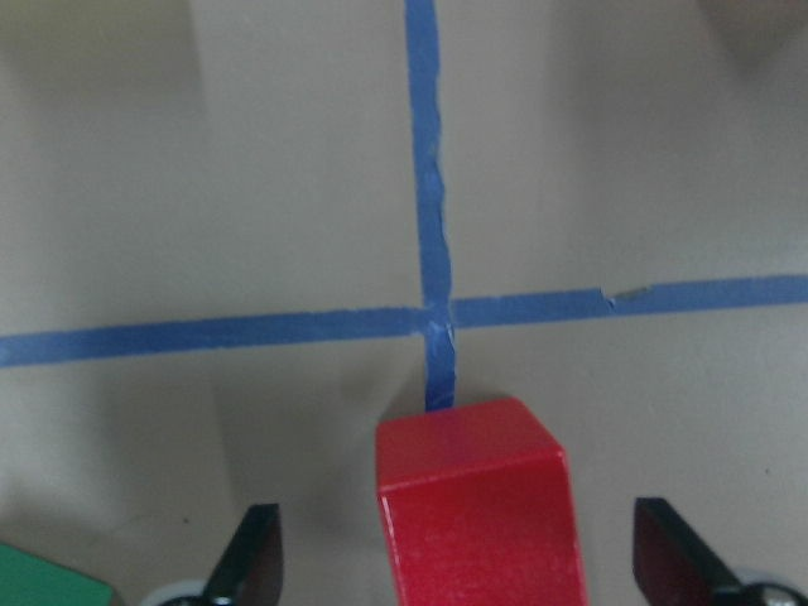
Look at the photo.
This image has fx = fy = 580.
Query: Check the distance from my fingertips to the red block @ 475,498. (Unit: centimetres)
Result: 0.8 cm
